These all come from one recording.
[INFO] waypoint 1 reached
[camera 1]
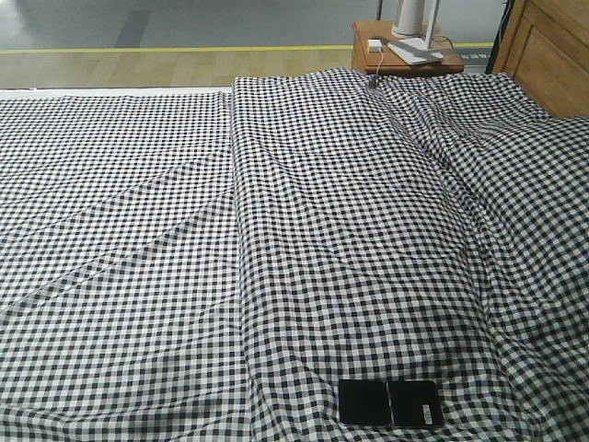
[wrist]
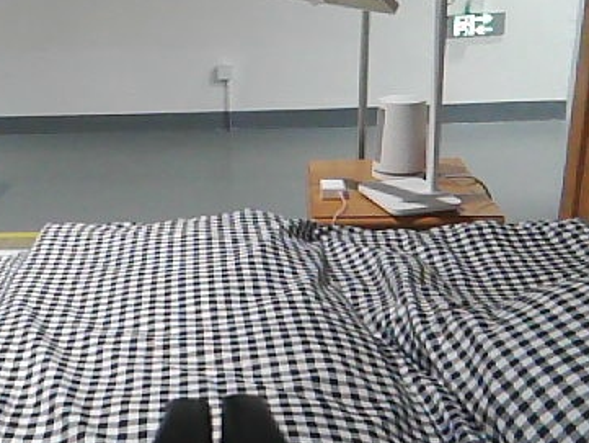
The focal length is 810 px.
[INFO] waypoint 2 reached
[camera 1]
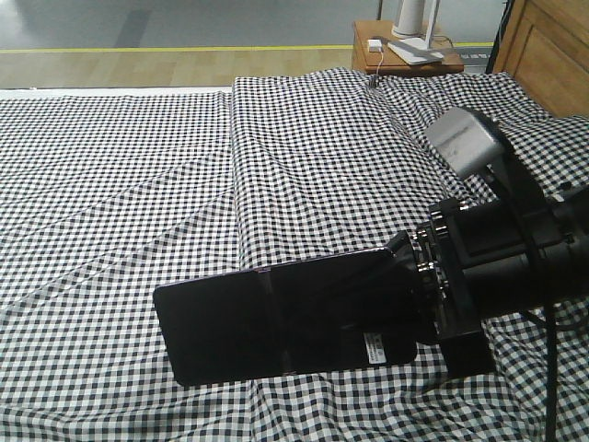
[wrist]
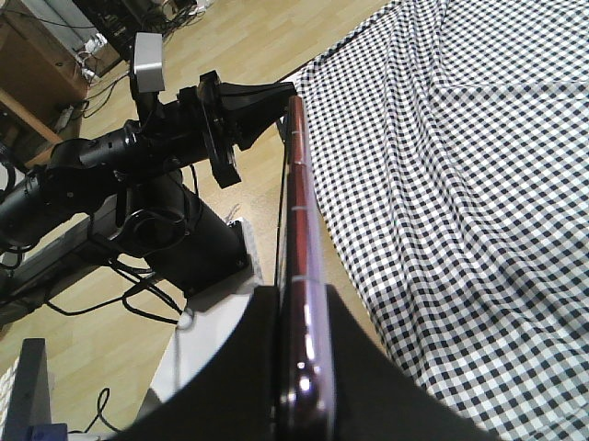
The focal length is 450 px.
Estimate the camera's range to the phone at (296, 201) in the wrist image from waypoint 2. ~0.13 meters.
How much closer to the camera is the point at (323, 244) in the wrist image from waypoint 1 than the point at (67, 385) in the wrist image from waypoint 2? 0.26 meters.
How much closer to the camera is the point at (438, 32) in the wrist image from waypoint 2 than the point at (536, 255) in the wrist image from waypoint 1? 0.29 meters.
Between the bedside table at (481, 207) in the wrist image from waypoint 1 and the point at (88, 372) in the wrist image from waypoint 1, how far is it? ~1.05 meters.
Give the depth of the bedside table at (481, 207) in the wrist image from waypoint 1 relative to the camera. ~1.74 meters.
